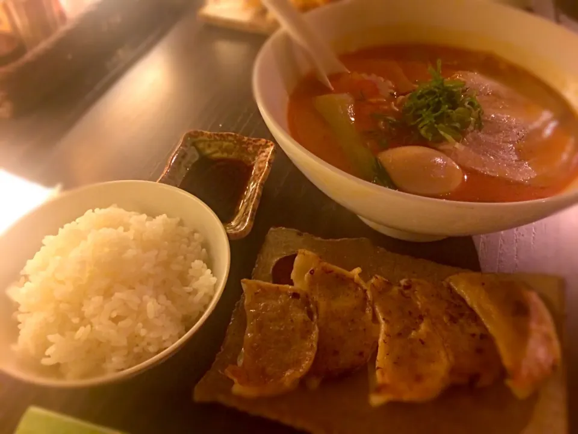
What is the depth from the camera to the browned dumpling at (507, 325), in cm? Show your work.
Edge pixels: (457, 273), (528, 396)
True span across the line of sight ≈ 7.5 cm
Span in pixels = √((528 - 457)² + (396 - 273)²) = 142 px
Focal length ≈ 480 px
Distance = focal length × true span / span in pixels = 480 × 7.5 / 142 = 25.4 cm
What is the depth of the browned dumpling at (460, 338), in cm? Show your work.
Edge pixels: (434, 282), (483, 386)
True span across the line of sight ≈ 6.0 cm
Span in pixels = √((483 - 434)² + (386 - 282)²) = 115 px
Distance = focal length × true span / span in pixels = 480 × 6.0 / 115 = 25.0 cm
